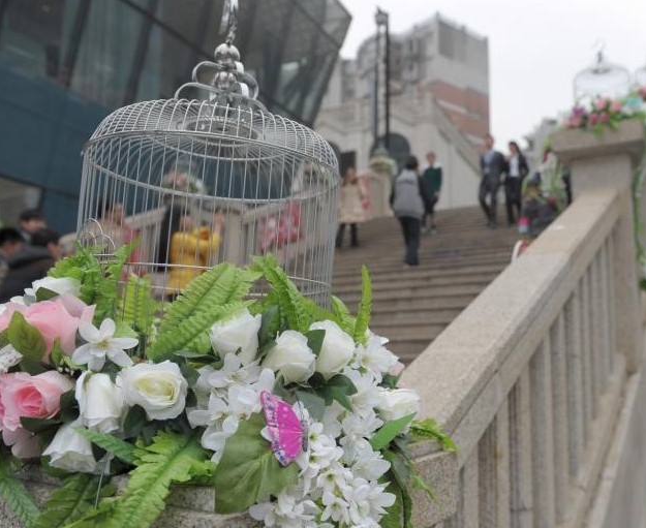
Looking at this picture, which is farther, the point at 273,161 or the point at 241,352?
the point at 273,161

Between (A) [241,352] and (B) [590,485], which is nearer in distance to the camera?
(A) [241,352]

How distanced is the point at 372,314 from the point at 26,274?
2858 millimetres

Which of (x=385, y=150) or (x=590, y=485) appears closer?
(x=590, y=485)

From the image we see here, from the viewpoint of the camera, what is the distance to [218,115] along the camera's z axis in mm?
2054

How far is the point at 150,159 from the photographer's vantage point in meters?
2.28

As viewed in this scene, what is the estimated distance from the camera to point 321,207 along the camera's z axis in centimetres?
219

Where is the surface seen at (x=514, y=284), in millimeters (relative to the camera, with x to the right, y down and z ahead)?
(911, 99, 3151)

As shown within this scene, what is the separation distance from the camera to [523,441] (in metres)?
2.62

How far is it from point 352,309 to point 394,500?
4.87 m

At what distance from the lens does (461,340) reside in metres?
2.51

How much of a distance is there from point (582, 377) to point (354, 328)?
268cm

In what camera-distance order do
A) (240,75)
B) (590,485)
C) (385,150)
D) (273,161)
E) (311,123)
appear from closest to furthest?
(240,75) < (273,161) < (590,485) < (385,150) < (311,123)

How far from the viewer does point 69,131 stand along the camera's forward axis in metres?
13.9

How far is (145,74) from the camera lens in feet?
51.0

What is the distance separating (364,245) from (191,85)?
918 cm

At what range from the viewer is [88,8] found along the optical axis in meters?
14.0

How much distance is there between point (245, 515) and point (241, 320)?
0.33m

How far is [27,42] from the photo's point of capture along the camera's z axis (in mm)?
13077

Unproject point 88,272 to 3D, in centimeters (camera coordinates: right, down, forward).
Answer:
(-48, 2, 136)

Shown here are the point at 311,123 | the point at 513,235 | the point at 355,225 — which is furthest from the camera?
the point at 311,123

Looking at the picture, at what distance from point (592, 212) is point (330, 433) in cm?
390

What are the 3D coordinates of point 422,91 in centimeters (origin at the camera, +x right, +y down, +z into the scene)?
(571, -993, 3840)
